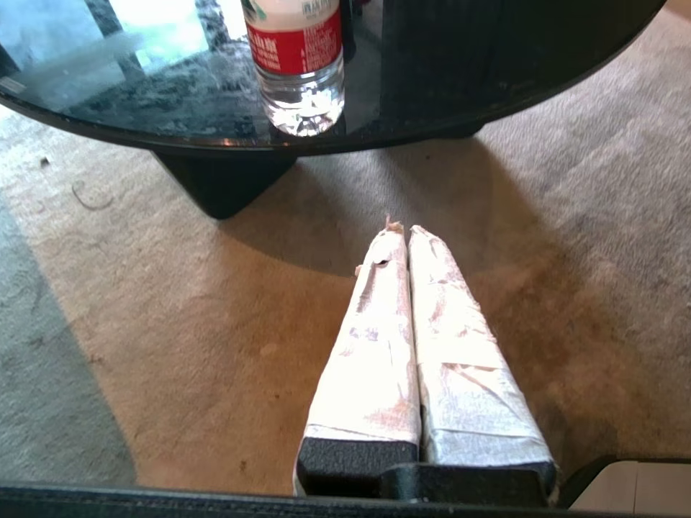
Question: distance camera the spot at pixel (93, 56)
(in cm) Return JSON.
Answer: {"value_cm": 43.1}

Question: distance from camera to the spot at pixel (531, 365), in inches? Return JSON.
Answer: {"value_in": 28.2}

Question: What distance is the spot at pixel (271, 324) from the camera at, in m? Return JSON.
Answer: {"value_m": 0.764}

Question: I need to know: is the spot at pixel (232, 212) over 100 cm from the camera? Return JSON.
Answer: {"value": false}

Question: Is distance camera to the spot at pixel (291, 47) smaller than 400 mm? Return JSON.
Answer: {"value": true}

